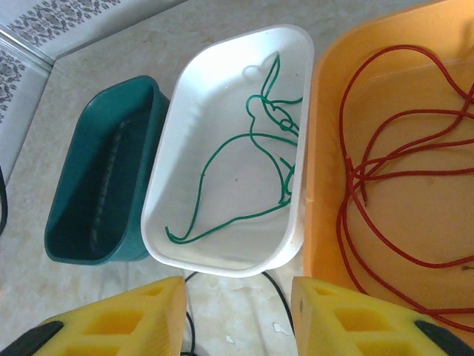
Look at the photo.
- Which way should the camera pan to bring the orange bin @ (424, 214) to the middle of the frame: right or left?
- right
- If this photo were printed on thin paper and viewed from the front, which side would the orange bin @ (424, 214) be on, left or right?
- right
